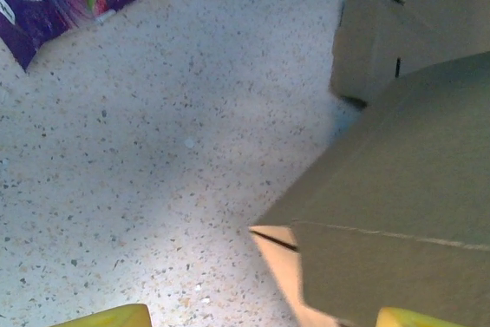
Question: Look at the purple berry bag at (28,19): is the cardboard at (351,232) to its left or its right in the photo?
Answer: Right.

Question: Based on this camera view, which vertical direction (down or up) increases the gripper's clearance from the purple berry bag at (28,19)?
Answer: Down.

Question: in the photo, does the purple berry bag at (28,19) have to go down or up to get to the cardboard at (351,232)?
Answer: Down.

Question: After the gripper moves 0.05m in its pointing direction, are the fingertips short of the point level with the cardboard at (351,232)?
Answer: Yes.

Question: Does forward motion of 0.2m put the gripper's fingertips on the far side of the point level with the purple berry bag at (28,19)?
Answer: Yes.

